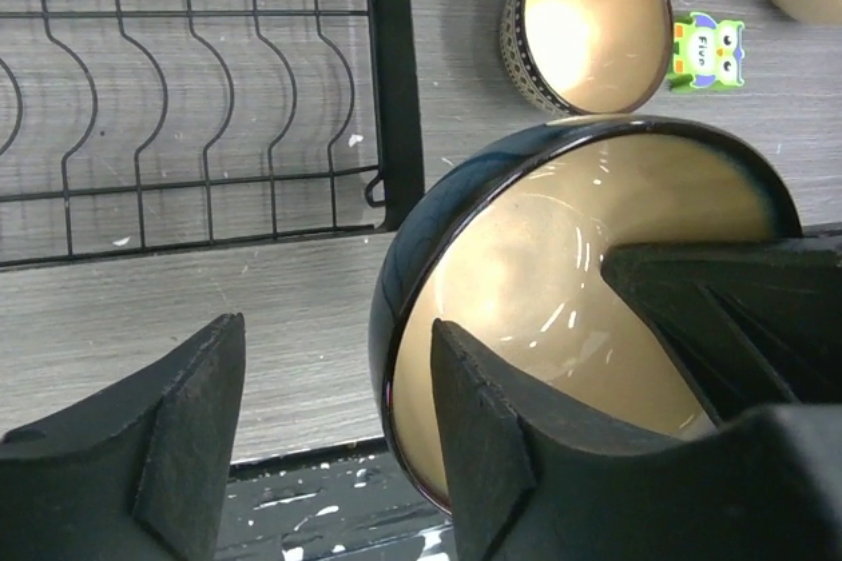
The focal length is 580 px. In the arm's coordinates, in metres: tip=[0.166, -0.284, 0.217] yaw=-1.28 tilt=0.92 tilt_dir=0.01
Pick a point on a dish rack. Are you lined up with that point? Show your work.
Dish rack: pixel (67, 102)
Going straight down, the gripper lands at: (220, 293)
Offset right in the picture ~ -0.082 m
Offset up in the picture ~ 0.104 m
Picture right, in the arm's axes = (cos(yaw), sin(yaw)) = (cos(-1.28), sin(-1.28)) = (0.287, -0.958)
Picture up, in the arm's axes = (-sin(yaw), cos(yaw)) = (0.958, 0.287)
Move = offset right * picture right + offset up * picture up = -0.082 * (0.287, -0.958) + 0.104 * (0.958, 0.287) = (0.076, 0.108) m
Target = tip + move = (0.166, -0.284) + (0.076, 0.108) = (0.242, -0.176) m
Distance to move = sqrt(0.076**2 + 0.108**2) = 0.132 m
Lined up (within 0.02 m)? 0.132 >= 0.02, so no
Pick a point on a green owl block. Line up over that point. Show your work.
Green owl block: pixel (709, 55)
Going straight down, the gripper lands at: (220, 293)
Offset right in the picture ~ 0.348 m
Offset up in the picture ~ 0.171 m
Picture right, in the arm's axes = (cos(yaw), sin(yaw)) = (cos(-1.28), sin(-1.28)) = (0.287, -0.958)
Picture up, in the arm's axes = (-sin(yaw), cos(yaw)) = (0.958, 0.287)
Move = offset right * picture right + offset up * picture up = 0.348 * (0.287, -0.958) + 0.171 * (0.958, 0.287) = (0.264, -0.284) m
Target = tip + move = (0.166, -0.284) + (0.264, -0.284) = (0.430, -0.568) m
Distance to move = sqrt(0.264**2 + (-0.284)**2) = 0.388 m
Lined up to begin with (within 0.02 m)? 0.388 >= 0.02, so no
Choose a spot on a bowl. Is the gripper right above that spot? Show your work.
Bowl: pixel (587, 31)
Going straight down, the gripper lands at: (220, 293)
Offset right in the picture ~ 0.237 m
Offset up in the picture ~ 0.173 m
Picture right, in the arm's axes = (cos(yaw), sin(yaw)) = (cos(-1.28), sin(-1.28)) = (0.287, -0.958)
Picture up, in the arm's axes = (-sin(yaw), cos(yaw)) = (0.958, 0.287)
Move = offset right * picture right + offset up * picture up = 0.237 * (0.287, -0.958) + 0.173 * (0.958, 0.287) = (0.234, -0.177) m
Target = tip + move = (0.166, -0.284) + (0.234, -0.177) = (0.400, -0.461) m
Distance to move = sqrt(0.234**2 + (-0.177)**2) = 0.293 m
Lined up (within 0.02 m)? 0.293 >= 0.02, so no
